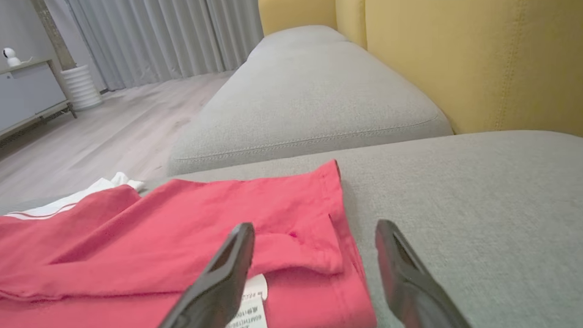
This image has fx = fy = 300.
Looking through the camera, point (446, 11) is about 57.8 centimeters away.
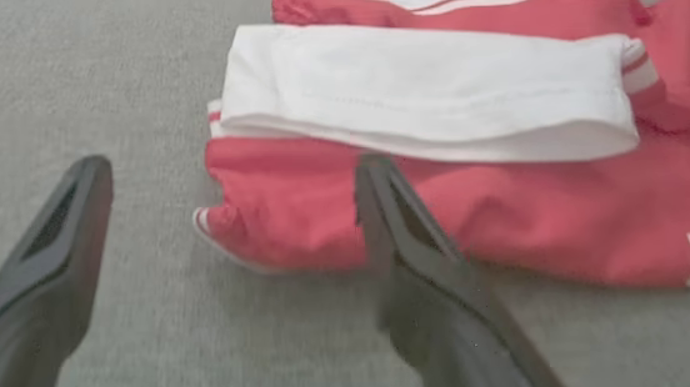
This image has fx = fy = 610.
Looking through the camera, point (234, 313) is about 17.6 centimeters away.
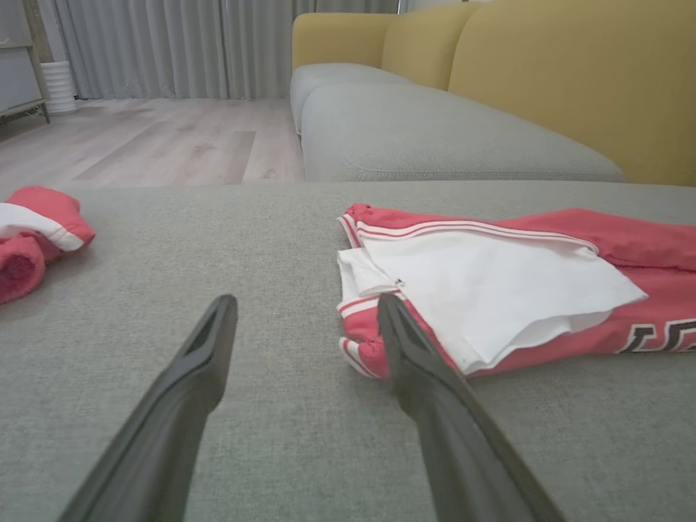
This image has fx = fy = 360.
Looking through the camera, point (412, 393) is about 8.4 centimeters away.
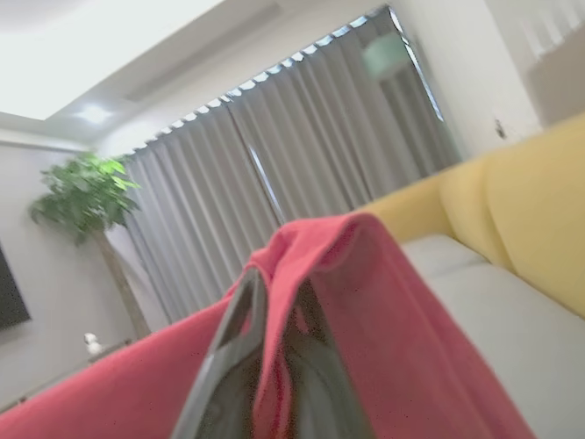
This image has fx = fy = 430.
Looking through the camera, point (91, 68) is about 310.3 centimeters away.
